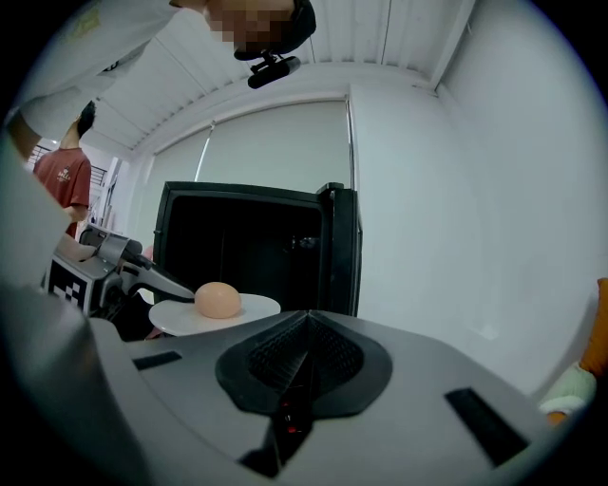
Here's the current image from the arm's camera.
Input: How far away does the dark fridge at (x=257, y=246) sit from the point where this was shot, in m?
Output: 0.522 metres
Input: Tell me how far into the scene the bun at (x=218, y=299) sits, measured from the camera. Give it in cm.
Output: 13.4 centimetres
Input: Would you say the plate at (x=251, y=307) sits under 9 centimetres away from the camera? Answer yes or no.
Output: no
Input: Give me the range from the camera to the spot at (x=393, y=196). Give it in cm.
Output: 81.9 centimetres
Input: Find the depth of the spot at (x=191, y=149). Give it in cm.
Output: 142.6 centimetres
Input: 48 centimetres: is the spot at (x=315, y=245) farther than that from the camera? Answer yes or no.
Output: no
